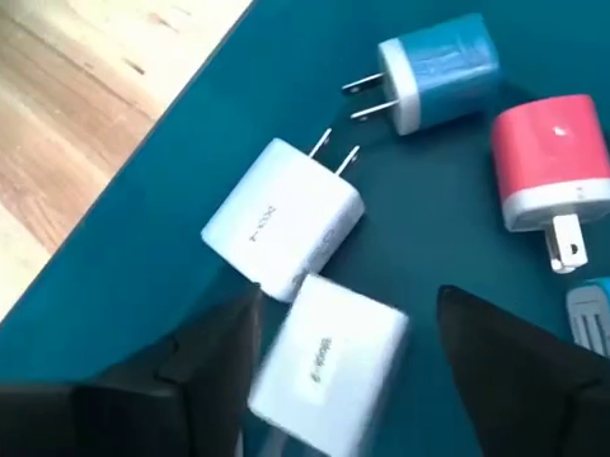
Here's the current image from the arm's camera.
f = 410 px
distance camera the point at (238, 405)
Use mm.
84 mm
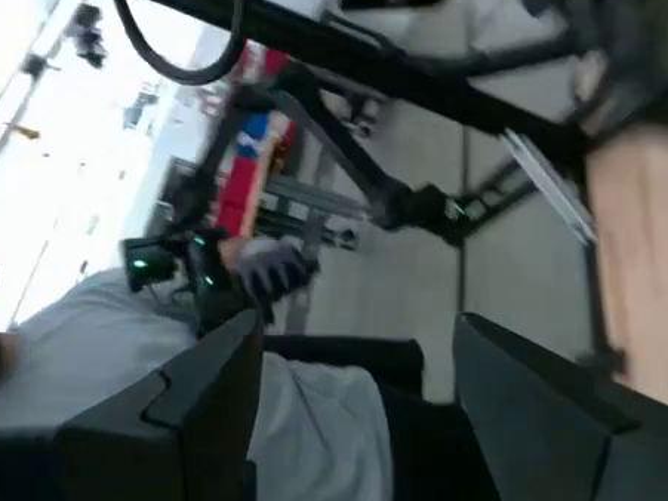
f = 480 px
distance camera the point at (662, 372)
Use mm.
428 mm
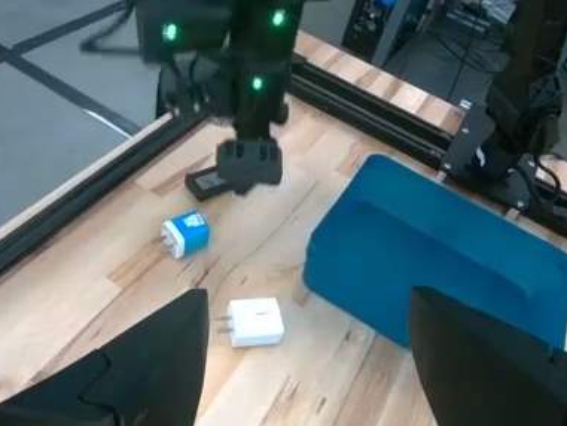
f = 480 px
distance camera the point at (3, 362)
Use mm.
393 mm
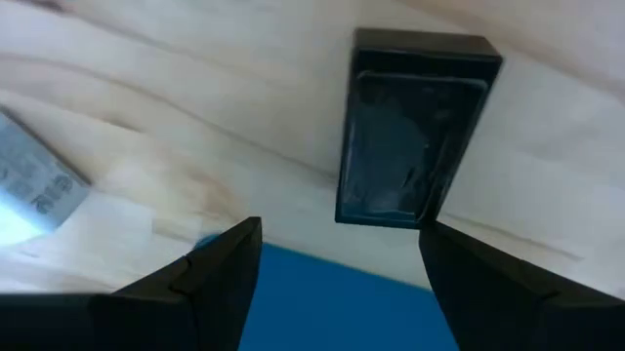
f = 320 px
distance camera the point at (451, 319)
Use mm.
87 mm
